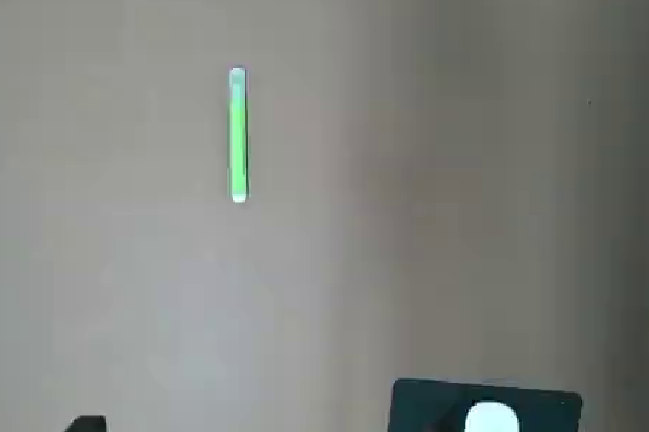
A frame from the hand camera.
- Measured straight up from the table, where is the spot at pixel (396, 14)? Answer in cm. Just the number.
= 0.0
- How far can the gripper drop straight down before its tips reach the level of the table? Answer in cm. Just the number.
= 43.6
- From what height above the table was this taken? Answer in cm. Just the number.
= 58.5
